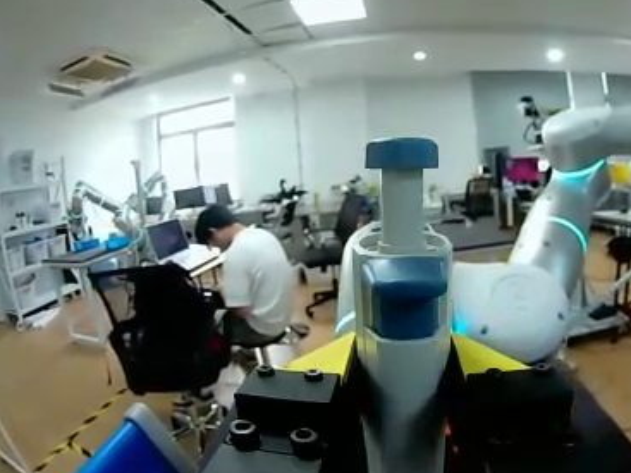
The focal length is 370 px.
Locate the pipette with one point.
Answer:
[401,288]

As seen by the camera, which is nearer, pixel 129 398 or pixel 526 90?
pixel 129 398

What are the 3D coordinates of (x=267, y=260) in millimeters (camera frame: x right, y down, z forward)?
(-248, 124, 1862)

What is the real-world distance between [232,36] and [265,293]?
2.74 m

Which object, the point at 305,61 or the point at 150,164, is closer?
the point at 305,61

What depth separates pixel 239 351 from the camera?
2.52 m

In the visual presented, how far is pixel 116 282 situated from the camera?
4.165 feet

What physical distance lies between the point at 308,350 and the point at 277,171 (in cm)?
338.5

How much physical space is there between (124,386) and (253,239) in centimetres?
142.6

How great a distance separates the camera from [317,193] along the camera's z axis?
4.82 meters

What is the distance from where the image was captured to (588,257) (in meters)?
3.26

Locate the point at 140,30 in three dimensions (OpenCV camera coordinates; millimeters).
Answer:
(-1705, -1744, 2649)

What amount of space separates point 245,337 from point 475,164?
432.7cm

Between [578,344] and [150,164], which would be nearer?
[578,344]

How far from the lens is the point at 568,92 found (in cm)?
440.3

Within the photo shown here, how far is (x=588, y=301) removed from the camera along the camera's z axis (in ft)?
6.49

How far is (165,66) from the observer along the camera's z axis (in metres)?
3.80

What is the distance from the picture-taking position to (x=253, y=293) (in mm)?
1832
